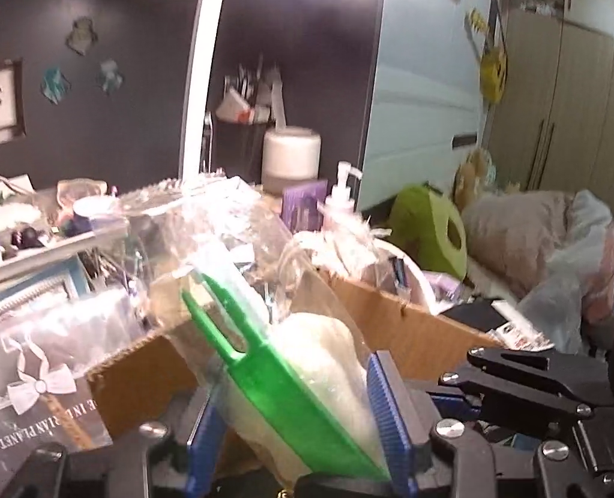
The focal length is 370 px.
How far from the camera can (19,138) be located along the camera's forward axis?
34.1 centimetres

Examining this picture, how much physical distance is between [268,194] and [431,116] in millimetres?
795

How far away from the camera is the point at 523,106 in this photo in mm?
2123

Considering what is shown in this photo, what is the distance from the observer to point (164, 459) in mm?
72

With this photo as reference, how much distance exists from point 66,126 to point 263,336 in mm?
467

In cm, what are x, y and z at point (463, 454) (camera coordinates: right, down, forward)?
(3.5, 4.5, 6.7)

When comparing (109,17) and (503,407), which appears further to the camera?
(109,17)

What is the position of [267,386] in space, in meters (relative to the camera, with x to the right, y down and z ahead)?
(-0.010, 0.034, 0.086)

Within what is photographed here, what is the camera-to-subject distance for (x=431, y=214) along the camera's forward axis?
83.2 cm

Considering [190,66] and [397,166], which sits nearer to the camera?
[190,66]

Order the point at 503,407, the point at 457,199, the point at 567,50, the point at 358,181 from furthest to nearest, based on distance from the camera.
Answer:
1. the point at 567,50
2. the point at 457,199
3. the point at 358,181
4. the point at 503,407

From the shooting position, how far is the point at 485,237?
40.43 inches

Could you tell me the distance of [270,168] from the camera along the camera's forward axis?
1.813ft

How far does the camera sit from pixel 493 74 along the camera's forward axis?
6.037 ft

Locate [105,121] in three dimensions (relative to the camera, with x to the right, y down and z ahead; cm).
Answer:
(-27.6, -17.9, 43.2)

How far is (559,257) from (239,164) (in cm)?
87.9

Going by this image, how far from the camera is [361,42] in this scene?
0.48 meters

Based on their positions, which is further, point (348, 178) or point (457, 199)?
point (457, 199)

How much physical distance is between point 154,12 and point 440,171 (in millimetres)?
1087

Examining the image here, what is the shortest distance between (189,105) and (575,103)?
265.4cm

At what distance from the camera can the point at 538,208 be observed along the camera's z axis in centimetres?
102.3

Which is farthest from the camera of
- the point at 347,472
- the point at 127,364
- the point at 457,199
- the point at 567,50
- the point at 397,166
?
the point at 567,50

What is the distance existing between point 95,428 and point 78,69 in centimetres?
42.5
